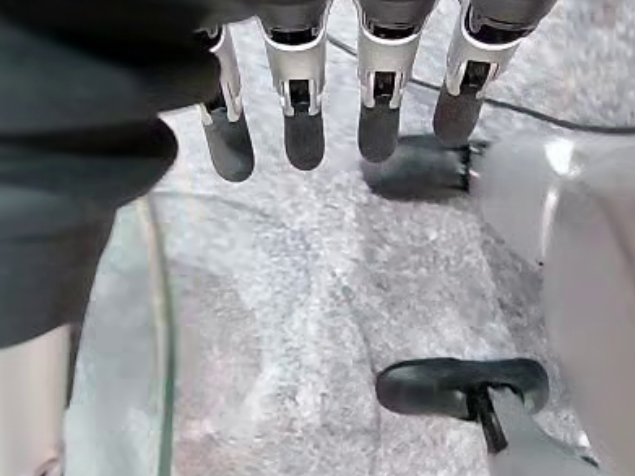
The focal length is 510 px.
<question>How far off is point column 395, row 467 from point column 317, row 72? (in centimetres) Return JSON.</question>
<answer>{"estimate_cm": 62.2}</answer>
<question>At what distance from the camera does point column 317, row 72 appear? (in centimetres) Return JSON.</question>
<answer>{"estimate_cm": 14.7}</answer>
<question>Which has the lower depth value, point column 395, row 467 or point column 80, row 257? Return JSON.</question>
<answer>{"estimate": "point column 80, row 257"}</answer>
